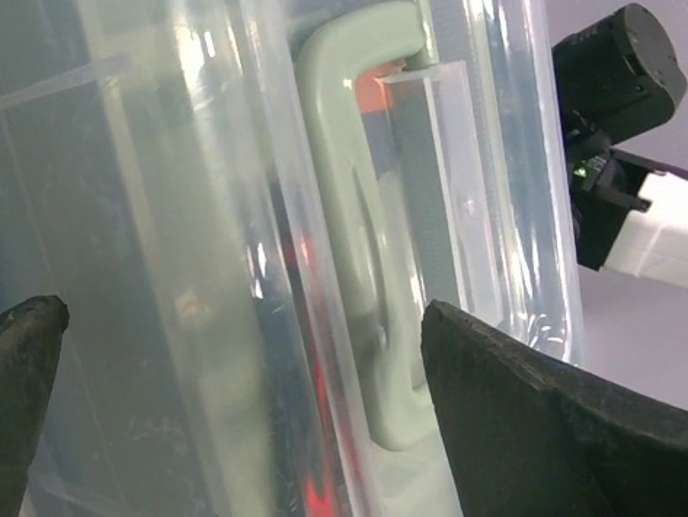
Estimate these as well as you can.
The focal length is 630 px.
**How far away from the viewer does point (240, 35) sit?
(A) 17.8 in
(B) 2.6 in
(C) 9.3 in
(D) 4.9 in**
D

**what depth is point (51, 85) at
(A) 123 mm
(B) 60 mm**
A

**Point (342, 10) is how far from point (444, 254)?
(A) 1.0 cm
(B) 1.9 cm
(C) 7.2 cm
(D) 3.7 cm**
C

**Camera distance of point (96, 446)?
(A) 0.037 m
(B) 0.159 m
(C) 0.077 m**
B

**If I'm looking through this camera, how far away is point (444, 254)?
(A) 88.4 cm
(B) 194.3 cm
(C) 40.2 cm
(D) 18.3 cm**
D

